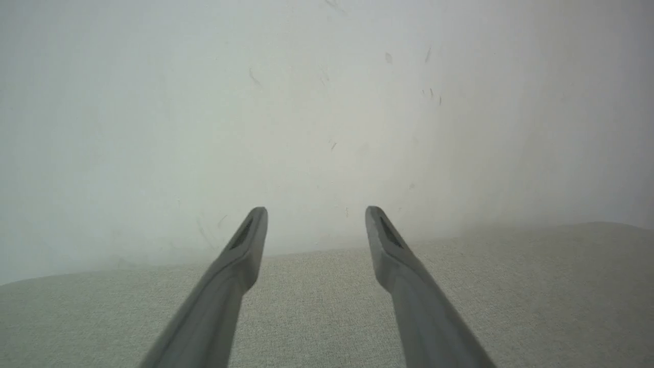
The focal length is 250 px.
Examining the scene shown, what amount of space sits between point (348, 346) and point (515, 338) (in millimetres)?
148

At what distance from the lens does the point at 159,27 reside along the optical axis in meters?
0.321

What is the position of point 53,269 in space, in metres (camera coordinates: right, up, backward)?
(-0.493, -0.163, -0.427)

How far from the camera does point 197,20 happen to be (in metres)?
0.326

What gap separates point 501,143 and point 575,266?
0.245 meters

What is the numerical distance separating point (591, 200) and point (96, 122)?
101.0cm

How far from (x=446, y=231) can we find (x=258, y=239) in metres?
0.536

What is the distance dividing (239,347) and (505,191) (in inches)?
22.10

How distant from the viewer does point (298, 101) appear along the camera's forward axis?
387mm

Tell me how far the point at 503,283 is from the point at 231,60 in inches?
17.68

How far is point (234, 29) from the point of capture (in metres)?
0.337

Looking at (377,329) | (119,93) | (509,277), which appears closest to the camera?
(377,329)

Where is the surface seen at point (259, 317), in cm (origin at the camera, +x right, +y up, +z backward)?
(-6.5, -13.6, -24.5)

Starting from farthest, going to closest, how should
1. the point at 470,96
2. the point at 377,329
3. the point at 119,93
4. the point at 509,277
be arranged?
the point at 470,96 > the point at 119,93 > the point at 509,277 > the point at 377,329

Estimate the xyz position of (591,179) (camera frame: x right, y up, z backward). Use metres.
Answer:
(0.616, 0.001, -0.549)

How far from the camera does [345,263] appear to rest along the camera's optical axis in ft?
1.090

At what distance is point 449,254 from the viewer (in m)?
0.342

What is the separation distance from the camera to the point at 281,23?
34.2 centimetres

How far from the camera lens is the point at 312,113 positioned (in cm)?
39.7

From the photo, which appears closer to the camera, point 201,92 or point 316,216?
point 201,92

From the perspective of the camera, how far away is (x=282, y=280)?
0.988ft

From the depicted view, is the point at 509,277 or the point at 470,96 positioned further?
the point at 470,96

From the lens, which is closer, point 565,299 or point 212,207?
point 565,299
